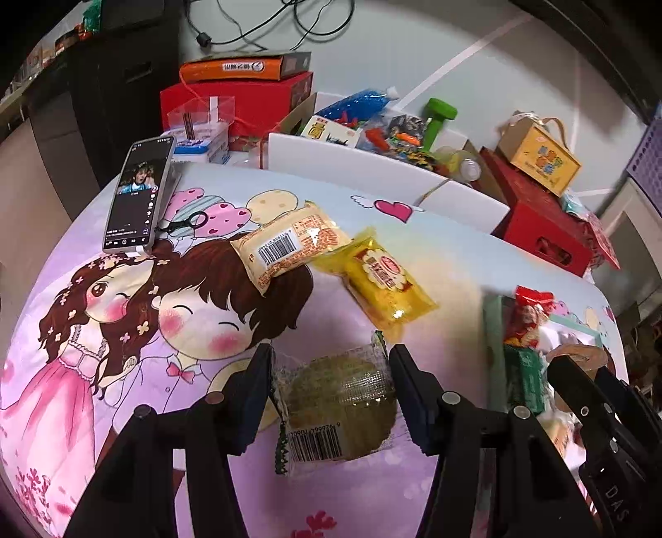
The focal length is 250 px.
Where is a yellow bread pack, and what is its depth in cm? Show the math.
Pixel: (386, 286)
Endpoints: (342, 246), (408, 322)
Size in the image = sqrt((408 - 342)^2 + (322 - 246)^2) = 101 px
True size ≈ 8.7 cm
Depth = focal length * true size / size in the image = 250 * 8.7 / 101 = 21.5 cm
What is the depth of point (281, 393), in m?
0.104
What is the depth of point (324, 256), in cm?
23.6
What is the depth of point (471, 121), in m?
0.474
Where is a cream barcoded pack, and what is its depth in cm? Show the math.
Pixel: (289, 243)
Endpoints: (245, 269), (330, 218)
Size in the image = sqrt((330 - 245)^2 + (269 - 218)^2) = 99 px
True size ≈ 9.5 cm
Depth = focal length * true size / size in the image = 250 * 9.5 / 99 = 24.0 cm
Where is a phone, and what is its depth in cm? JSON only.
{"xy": [138, 194], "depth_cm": 22.6}
